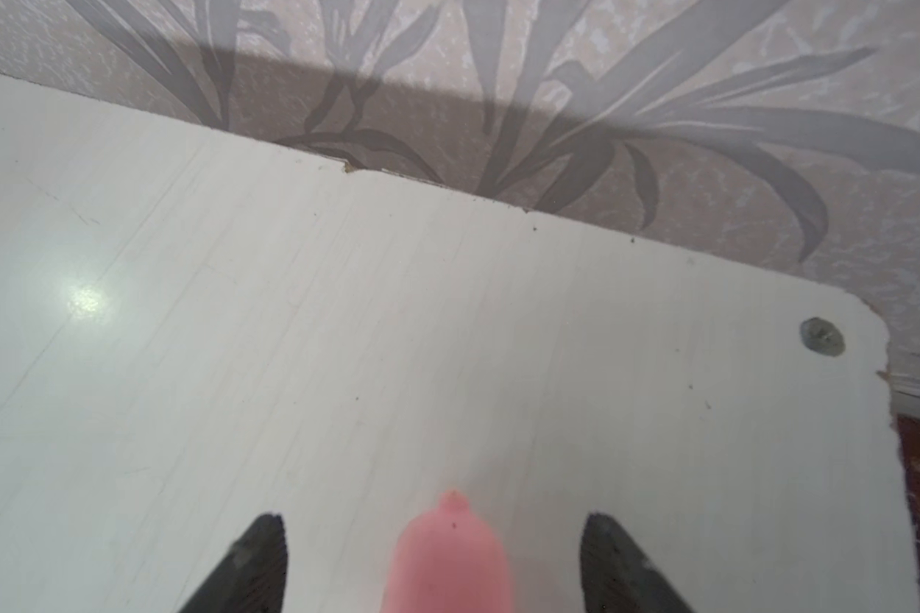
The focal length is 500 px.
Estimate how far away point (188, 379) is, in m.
0.166
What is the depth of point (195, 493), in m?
0.147
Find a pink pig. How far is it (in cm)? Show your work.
Location: (447, 603)
Edges: (385, 590), (511, 590)
Size in the image = 511 − 385 = 126 px
True size ≈ 2.8 cm
Depth = focal length × true size ÷ size in the image = 500 × 2.8 ÷ 126 = 11.1 cm
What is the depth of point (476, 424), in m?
0.151
